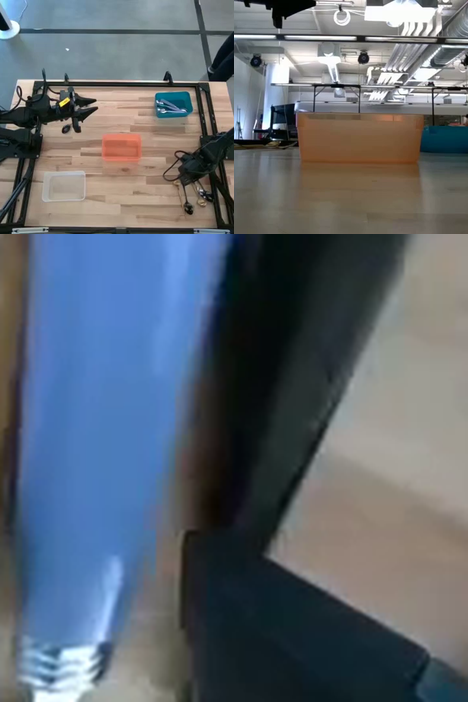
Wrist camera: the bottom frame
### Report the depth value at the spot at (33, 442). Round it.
Roughly 10 cm from the viewpoint.

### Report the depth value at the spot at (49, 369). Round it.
Roughly 9 cm from the viewpoint.

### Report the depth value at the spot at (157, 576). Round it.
Roughly 12 cm from the viewpoint.

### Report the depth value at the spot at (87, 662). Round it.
Roughly 12 cm from the viewpoint.

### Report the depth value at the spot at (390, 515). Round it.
Roughly 12 cm from the viewpoint.

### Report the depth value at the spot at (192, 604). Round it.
Roughly 10 cm from the viewpoint.

